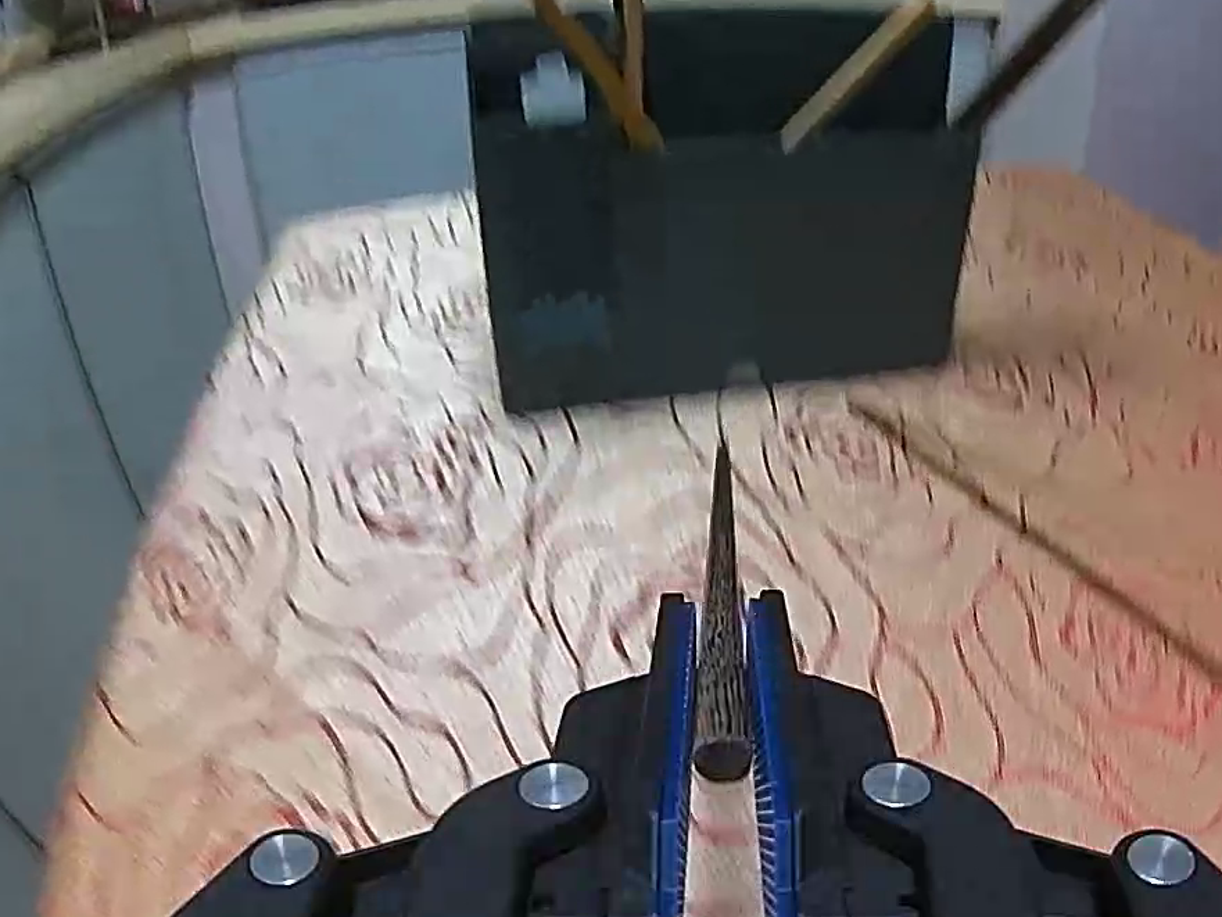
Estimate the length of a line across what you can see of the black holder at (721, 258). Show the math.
Real size ≈ 15.8 cm
Edge pixels: (717, 14), (742, 383)
Size in the image = √((742 - 717)² + (383 - 14)²) = 370 px
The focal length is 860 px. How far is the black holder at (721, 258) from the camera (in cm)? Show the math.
Distance from the camera = focal length × real size / size in the image = 860 × 15.8 / 370 = 36.7 cm
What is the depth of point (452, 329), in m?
0.426
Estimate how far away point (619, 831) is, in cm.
7.8
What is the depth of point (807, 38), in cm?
33.6
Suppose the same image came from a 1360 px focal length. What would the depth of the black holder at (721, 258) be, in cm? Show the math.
Distance from the camera = focal length × real size / size in the image = 1360 × 15.8 / 370 = 58.1 cm
